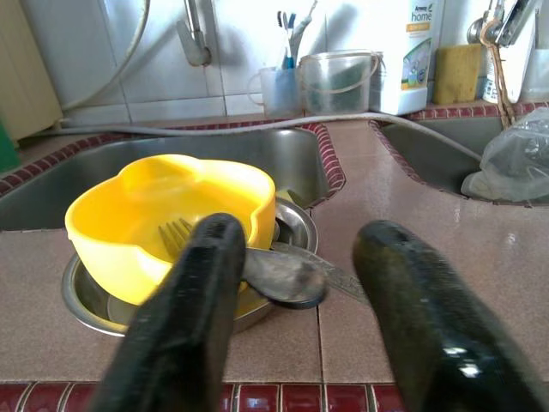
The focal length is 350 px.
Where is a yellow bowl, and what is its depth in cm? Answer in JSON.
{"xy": [113, 221], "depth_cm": 20.5}
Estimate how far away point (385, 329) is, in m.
0.080
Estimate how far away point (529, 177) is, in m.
0.486
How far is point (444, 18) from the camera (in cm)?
56.6
